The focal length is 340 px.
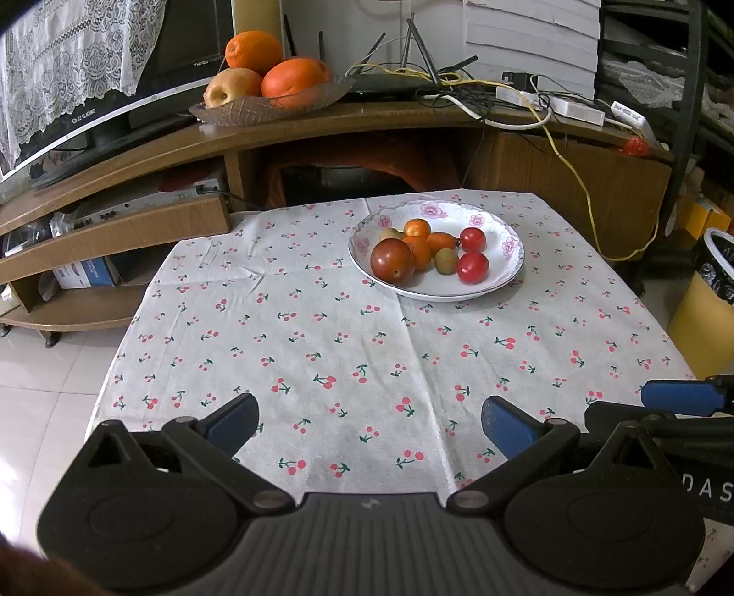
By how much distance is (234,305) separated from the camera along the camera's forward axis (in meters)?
0.336

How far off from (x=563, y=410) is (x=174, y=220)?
0.517m

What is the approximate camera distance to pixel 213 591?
0.111 feet

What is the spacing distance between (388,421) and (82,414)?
0.681 meters

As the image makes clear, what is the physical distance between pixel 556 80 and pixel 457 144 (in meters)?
0.388

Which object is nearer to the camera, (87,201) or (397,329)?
(397,329)

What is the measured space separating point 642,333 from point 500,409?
269 mm

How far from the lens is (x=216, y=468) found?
0.221ft

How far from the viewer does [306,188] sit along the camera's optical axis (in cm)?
53.4

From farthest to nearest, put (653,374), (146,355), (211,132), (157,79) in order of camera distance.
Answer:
(157,79) > (211,132) > (146,355) > (653,374)

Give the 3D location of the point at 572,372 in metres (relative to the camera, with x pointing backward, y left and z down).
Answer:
(-0.249, -0.172, 0.046)

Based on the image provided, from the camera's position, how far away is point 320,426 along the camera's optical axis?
0.237m

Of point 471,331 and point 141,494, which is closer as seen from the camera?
point 141,494

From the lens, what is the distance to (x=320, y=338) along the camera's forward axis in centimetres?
30.0

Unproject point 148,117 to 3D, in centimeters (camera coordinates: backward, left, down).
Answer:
(-57.5, 52.1, -47.3)

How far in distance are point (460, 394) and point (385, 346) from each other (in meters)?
0.077

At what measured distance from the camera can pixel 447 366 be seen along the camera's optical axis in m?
0.270

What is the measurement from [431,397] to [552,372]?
10.7 centimetres

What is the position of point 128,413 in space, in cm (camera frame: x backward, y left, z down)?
(-23.6, 21.1, 8.4)

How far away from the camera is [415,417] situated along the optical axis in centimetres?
23.8

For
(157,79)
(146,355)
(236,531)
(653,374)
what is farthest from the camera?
(157,79)

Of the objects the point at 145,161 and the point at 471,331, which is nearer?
the point at 471,331

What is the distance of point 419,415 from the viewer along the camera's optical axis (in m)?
0.240
